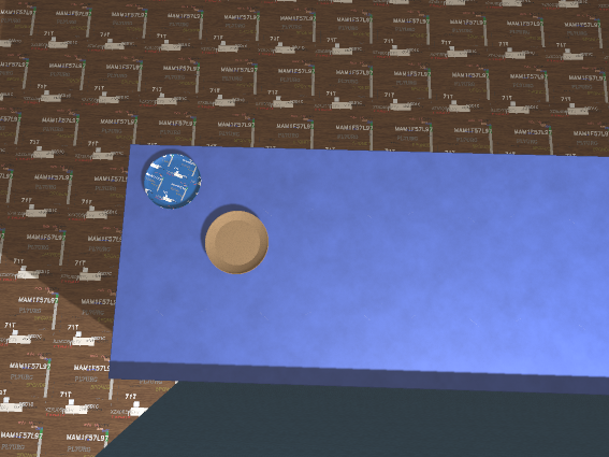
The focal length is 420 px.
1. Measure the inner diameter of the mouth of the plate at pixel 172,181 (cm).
around 15 cm
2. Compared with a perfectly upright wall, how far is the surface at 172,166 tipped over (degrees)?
around 90°
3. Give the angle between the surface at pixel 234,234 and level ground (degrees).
around 0°
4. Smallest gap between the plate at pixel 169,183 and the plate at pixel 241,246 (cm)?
around 8 cm
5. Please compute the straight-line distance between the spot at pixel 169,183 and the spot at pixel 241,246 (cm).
around 25 cm
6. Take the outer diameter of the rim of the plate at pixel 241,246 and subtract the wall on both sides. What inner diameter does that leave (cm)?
around 16 cm
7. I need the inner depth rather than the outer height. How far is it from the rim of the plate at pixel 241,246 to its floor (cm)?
around 1 cm
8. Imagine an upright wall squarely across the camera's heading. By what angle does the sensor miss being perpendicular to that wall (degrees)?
around 7°
